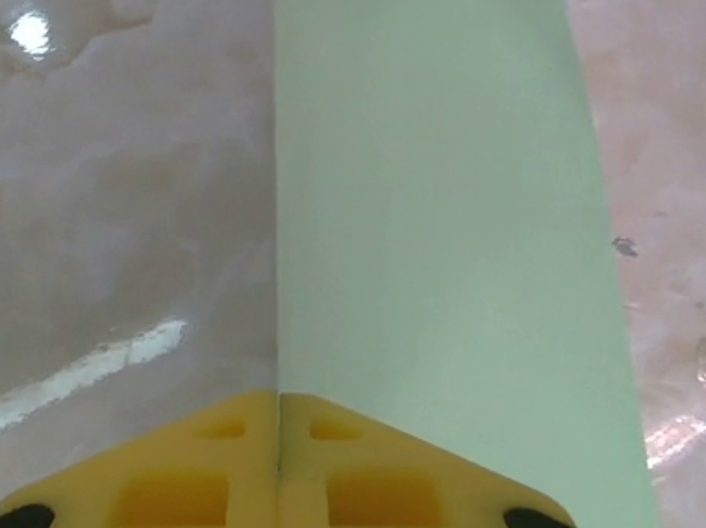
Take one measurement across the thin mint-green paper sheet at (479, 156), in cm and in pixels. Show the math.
Real size ≈ 9.7 cm
Edge pixels: (278, 190), (594, 138)
Size in pixels = √((594 - 278)² + (190 - 138)²) = 320 px
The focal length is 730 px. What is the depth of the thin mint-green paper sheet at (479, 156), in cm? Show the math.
Depth = focal length · real size / size in pixels = 730 · 9.7 / 320 = 22.1 cm
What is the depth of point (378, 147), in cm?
20.9
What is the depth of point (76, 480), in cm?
6.8
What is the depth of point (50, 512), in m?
0.062
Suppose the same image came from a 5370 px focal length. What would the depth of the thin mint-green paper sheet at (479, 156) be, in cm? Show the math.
Depth = focal length · real size / size in pixels = 5370 · 9.7 / 320 = 162.8 cm
